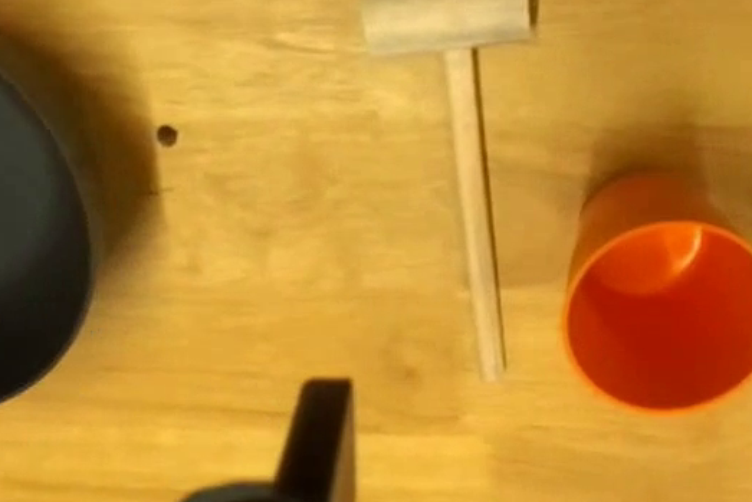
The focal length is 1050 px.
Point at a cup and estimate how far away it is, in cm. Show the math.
Location: (675, 304)
Endpoints: (650, 410), (695, 183)
Size in the image = √((695 − 650)² + (410 − 183)²) = 231 px
True size ≈ 9.2 cm
Depth = focal length × true size / size in the image = 1050 × 9.2 / 231 = 41.8 cm
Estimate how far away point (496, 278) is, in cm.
46.8
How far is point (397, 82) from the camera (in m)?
0.433
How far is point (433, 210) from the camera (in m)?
0.457
